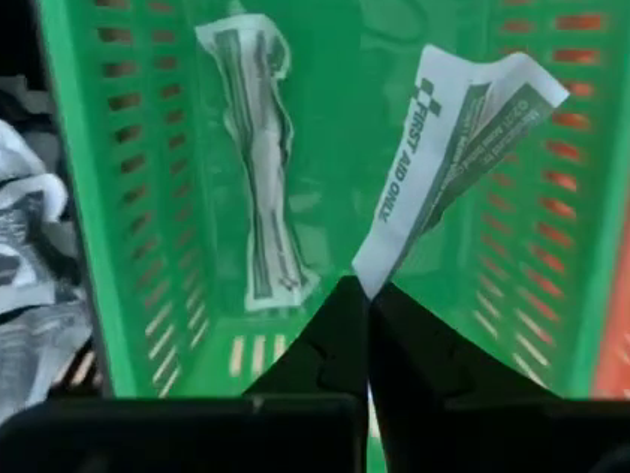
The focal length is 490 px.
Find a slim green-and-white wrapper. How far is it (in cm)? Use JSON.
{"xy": [244, 41], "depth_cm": 13.5}
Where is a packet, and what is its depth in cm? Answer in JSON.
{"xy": [15, 361], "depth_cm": 13.8}
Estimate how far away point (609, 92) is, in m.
0.096
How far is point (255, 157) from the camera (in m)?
0.144
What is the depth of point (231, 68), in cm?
13.8
